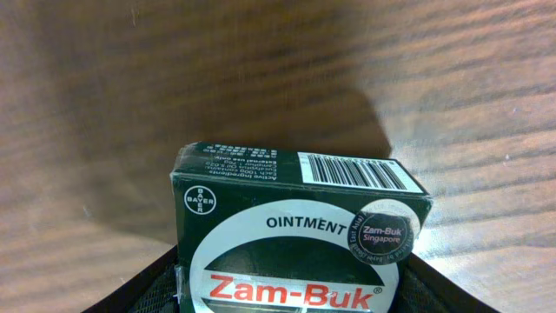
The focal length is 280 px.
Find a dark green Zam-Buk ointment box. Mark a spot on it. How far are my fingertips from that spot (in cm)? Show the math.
Where the fingertips would meet: pixel (277, 257), depth ≈ 9.5 cm
Dark green Zam-Buk ointment box: pixel (300, 221), depth ≈ 6.5 cm
Ahead = object depth − fingertip depth = 6.5 − 9.5 = -3.0 cm
Right of the fingertips ≈ 0.5 cm
Down from the fingertips ≈ -1.9 cm
Distance = √(ahead² + right² + down²) = √((-3.0)² + 0.5² + (-1.9)²) = 3.6 cm
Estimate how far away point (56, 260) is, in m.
0.104
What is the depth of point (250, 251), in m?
0.068
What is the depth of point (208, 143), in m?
0.084
